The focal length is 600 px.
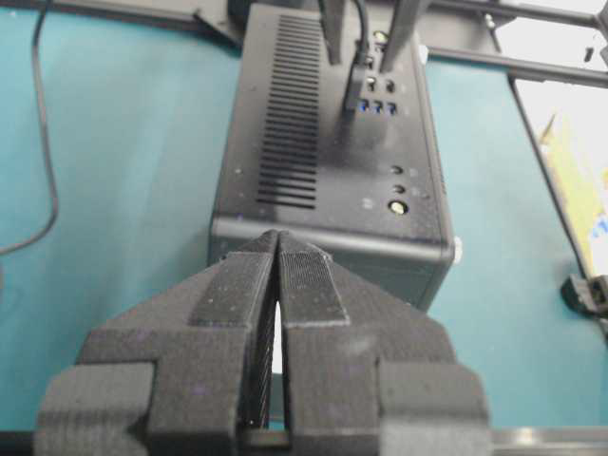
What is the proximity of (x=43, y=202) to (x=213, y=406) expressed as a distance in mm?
479

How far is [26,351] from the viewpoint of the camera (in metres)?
0.417

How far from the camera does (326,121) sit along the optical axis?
0.335m

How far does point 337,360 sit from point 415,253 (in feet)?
0.686

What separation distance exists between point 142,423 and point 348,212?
22.2 centimetres

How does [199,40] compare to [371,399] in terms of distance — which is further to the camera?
[199,40]

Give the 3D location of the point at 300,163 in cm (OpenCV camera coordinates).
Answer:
(0.4, -3.1, 30.9)

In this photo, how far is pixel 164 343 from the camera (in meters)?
0.087

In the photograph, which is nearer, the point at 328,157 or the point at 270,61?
the point at 328,157

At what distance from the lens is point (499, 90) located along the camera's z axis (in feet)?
2.413

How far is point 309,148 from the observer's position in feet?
1.042

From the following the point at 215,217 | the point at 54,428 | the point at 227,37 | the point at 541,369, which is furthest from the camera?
the point at 227,37

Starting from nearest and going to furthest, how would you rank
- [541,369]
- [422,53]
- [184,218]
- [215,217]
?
[215,217], [422,53], [541,369], [184,218]

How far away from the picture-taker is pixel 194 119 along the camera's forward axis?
613 millimetres

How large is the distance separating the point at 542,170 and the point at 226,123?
0.339m

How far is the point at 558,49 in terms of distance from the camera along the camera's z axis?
2.724ft

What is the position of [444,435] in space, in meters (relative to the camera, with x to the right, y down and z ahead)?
(0.018, 0.025, 0.072)

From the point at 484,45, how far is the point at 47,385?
0.678m

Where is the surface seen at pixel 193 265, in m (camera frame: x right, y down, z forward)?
(-0.080, 0.034, 0.489)

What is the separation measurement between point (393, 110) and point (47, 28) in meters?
0.498

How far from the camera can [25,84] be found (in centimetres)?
61.3

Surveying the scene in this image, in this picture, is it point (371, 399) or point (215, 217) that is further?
point (215, 217)

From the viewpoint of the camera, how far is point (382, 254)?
0.285 metres
